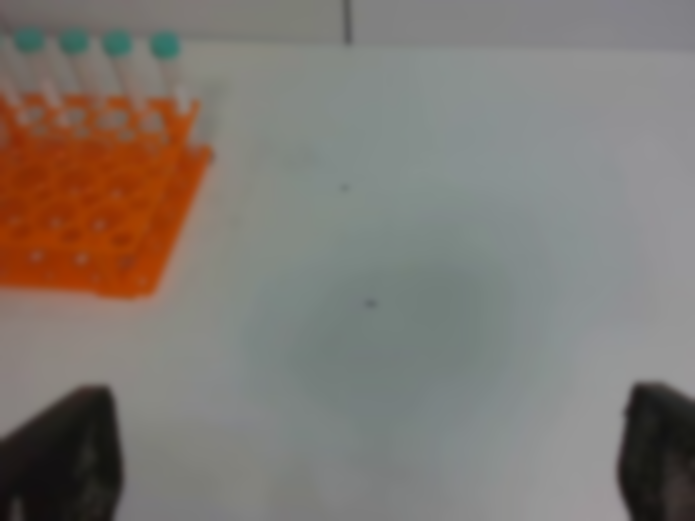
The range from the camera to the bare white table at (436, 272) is 49.0 cm.
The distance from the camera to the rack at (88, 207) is 46.9 cm.
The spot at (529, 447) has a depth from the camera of 40.1 cm.
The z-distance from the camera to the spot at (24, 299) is 48.7 cm.
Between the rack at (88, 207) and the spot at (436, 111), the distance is 31.8 cm.
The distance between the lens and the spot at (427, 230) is 51.8 cm.
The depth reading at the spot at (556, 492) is 38.3 cm.
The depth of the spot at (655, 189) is 54.0 cm.
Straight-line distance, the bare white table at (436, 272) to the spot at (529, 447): 14.4 cm.
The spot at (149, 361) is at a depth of 44.7 cm.
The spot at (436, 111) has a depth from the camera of 61.5 cm.
